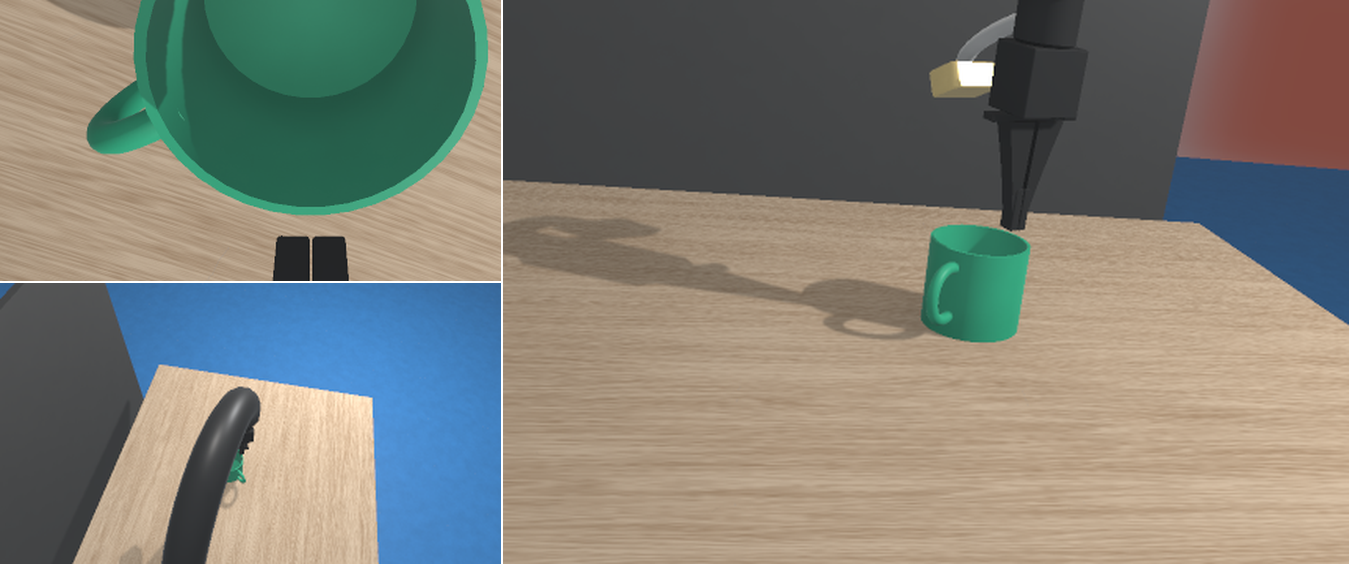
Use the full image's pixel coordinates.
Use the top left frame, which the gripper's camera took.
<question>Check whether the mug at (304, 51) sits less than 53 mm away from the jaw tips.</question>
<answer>no</answer>
